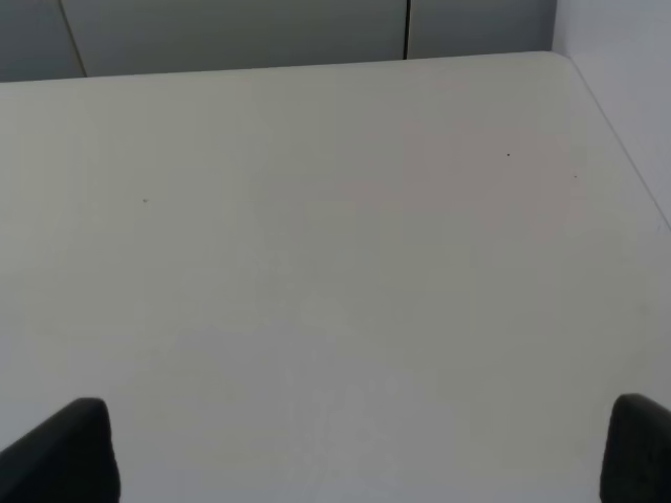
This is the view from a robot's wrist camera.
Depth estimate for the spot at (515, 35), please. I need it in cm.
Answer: 69.2 cm
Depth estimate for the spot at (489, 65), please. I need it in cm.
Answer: 64.1 cm
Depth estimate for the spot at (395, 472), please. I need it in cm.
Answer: 36.4 cm
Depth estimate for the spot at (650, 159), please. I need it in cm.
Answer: 51.4 cm
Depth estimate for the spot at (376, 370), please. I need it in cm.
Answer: 40.5 cm
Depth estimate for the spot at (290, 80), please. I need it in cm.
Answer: 62.0 cm
